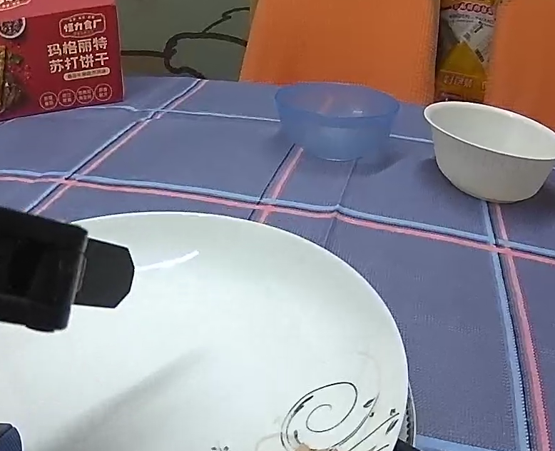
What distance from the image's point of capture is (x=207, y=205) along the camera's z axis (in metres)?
0.35

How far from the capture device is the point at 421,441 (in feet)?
0.64

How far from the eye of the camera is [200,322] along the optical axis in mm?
181

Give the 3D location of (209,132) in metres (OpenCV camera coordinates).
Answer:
(-0.059, -0.084, 0.471)

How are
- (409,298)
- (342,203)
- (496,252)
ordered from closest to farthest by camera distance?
(409,298) < (496,252) < (342,203)

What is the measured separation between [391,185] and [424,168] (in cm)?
4.9

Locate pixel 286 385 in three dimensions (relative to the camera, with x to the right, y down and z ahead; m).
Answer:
(0.003, 0.048, 0.156)

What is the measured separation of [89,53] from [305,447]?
49.7cm

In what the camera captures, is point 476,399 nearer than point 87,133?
Yes

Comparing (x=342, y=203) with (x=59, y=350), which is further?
(x=342, y=203)

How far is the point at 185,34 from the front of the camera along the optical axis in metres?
1.60

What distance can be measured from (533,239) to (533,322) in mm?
95

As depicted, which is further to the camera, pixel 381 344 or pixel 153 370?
pixel 153 370

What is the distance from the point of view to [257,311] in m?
0.18

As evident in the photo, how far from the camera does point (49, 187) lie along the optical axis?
372 millimetres

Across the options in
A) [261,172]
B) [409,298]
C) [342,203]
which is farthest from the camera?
[261,172]

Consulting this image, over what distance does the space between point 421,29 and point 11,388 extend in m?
0.93

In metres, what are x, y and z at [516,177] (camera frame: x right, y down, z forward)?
(0.171, -0.038, 0.353)

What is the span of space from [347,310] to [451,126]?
0.31 m

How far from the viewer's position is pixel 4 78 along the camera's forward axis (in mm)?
494

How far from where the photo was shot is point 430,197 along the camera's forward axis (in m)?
0.38

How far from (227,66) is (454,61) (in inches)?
27.84

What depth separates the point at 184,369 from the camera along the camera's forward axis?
0.554 feet
